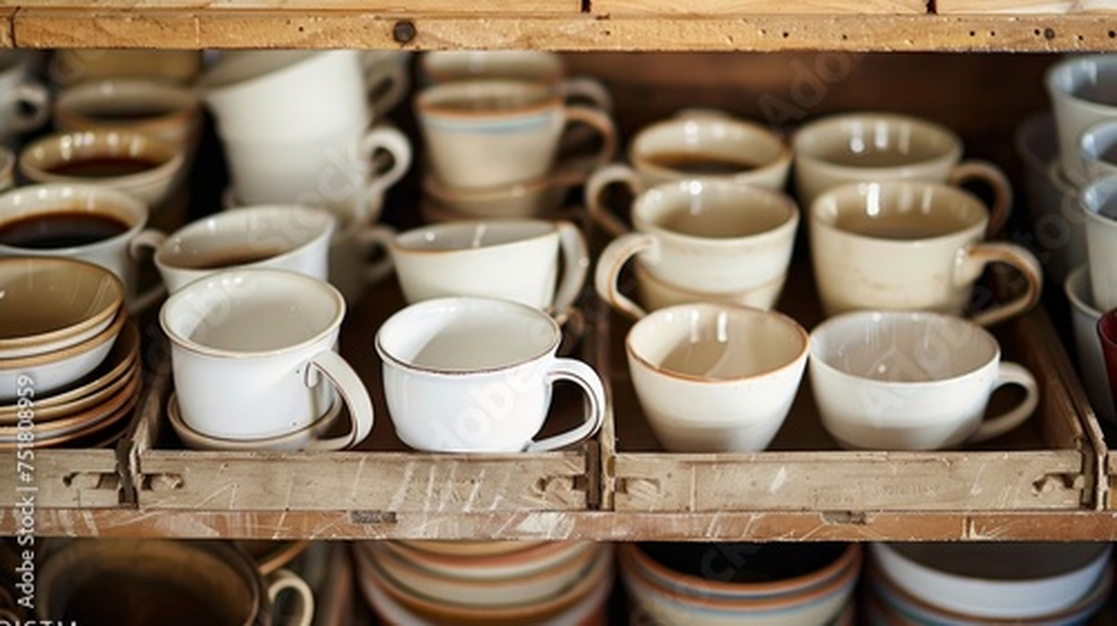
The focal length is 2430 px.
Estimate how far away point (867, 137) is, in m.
1.456
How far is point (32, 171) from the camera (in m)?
1.386
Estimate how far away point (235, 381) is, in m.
1.207
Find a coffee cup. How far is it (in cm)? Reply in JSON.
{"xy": [910, 251], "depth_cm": 129.1}
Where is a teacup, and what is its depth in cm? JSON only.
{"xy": [912, 381], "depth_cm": 129.3}
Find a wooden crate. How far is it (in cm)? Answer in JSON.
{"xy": [858, 477], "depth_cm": 120.4}
